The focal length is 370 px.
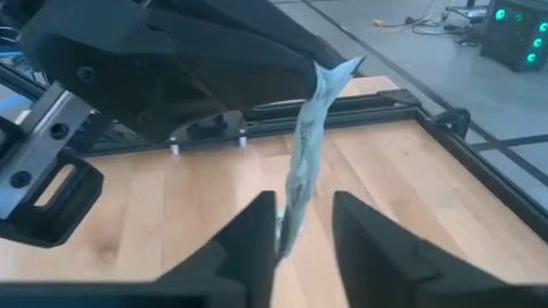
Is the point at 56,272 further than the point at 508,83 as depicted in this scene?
No

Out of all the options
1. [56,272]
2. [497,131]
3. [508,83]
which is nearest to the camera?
[56,272]

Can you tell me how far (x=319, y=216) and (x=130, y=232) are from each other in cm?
23.3

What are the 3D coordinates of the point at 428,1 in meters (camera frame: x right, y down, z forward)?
(1.974, -1.945, 4.663)

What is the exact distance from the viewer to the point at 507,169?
2.077 meters

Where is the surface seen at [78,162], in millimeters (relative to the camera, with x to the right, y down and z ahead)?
(-78, 3, 146)

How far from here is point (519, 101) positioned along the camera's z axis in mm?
2754

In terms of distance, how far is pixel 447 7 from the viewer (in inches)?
175.44

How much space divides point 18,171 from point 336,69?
0.374 ft

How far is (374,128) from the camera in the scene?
2.100 feet

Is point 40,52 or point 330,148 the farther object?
point 330,148

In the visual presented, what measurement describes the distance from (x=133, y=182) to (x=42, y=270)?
162 millimetres

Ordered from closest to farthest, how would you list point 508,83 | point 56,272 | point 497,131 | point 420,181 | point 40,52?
point 40,52 < point 56,272 < point 420,181 < point 497,131 < point 508,83

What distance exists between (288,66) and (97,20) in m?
0.060

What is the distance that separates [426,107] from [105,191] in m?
0.548

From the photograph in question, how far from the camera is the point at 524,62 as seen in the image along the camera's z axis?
319.9cm

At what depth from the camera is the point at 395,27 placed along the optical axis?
423.4cm

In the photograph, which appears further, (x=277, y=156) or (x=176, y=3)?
(x=277, y=156)

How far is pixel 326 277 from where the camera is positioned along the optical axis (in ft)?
1.267

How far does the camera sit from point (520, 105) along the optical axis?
2.686 metres

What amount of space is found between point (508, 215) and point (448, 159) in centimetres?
12.9

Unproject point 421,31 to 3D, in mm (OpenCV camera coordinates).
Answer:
(1654, -1376, 4095)

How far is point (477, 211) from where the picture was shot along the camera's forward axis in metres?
0.466
